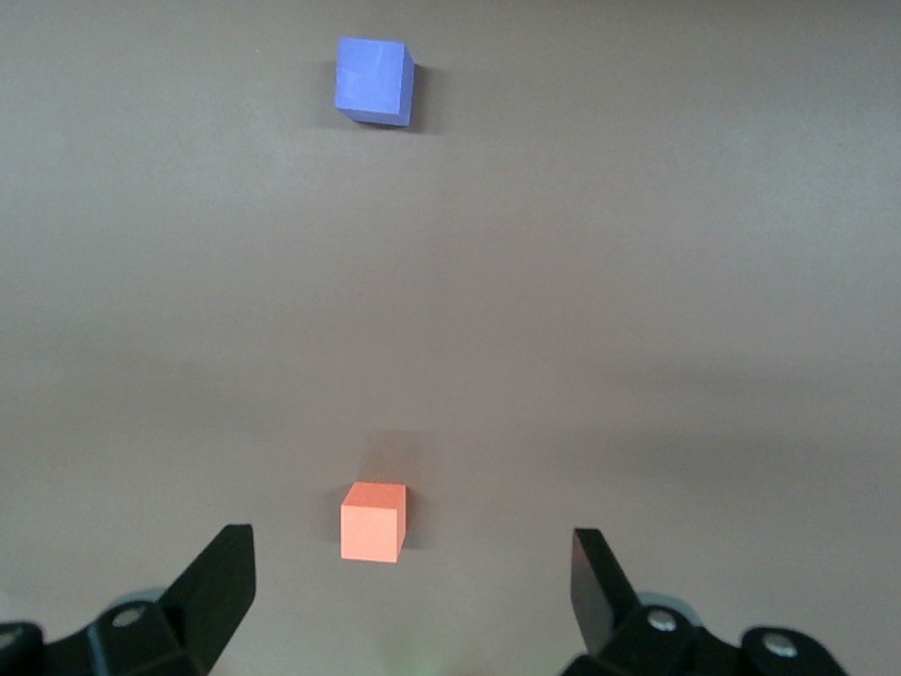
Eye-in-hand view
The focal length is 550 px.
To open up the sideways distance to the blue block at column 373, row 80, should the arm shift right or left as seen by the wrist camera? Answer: Right.
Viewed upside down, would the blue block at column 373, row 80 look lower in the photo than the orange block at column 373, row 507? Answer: Yes.
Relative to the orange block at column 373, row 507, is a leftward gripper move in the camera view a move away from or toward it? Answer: Toward.
